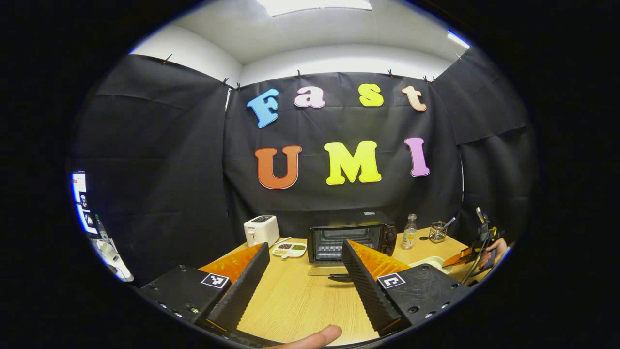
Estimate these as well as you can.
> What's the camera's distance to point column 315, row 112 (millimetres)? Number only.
956
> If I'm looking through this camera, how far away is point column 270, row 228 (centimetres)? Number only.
72.4
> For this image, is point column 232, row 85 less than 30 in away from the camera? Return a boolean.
False
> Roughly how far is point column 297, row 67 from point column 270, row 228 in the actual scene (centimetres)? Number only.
159.9
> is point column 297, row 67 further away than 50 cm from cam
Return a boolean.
True
